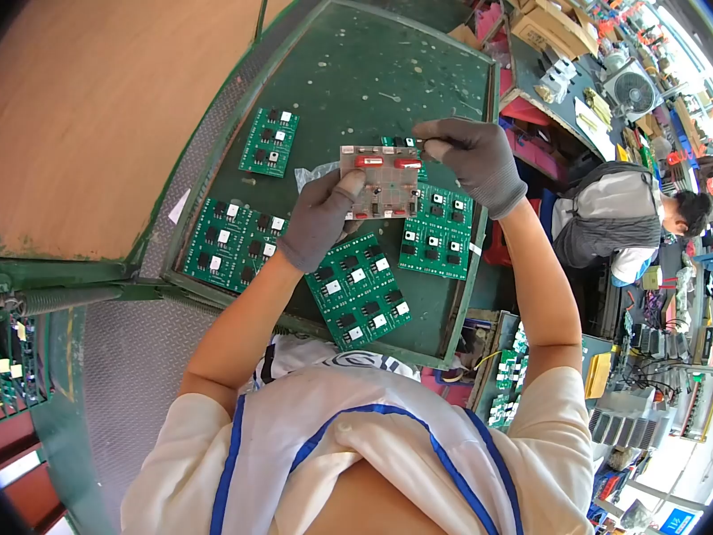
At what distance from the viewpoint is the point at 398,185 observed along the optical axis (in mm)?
298

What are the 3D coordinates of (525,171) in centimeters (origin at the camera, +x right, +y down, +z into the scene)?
(93.9, -53.5, 126.9)

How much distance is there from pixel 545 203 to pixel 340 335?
1.173 meters

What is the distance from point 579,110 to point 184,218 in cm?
173.4

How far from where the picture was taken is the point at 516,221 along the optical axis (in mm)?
245

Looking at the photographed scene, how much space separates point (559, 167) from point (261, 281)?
1657 millimetres

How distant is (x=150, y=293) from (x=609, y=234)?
135.1cm

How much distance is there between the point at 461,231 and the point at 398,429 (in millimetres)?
376

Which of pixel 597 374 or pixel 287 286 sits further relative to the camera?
pixel 597 374

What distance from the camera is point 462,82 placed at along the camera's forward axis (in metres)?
0.547

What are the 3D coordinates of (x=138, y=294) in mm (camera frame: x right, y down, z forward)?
(-367, 46, 358)

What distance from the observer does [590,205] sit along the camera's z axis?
78.6 cm

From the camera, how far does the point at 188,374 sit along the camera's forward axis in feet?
0.910

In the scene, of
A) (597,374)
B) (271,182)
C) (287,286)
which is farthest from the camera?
(597,374)

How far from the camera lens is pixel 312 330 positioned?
0.430 m

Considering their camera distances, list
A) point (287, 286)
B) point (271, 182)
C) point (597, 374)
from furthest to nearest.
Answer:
point (597, 374)
point (271, 182)
point (287, 286)

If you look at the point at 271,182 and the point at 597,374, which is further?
the point at 597,374

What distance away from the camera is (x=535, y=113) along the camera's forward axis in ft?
3.684

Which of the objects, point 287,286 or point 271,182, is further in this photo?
point 271,182

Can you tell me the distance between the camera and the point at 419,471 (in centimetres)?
16.6

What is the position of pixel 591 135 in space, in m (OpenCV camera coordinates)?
(1.148, -0.640, 0.865)

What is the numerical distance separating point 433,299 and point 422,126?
1.043 feet

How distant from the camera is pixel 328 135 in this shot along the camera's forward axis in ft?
1.580
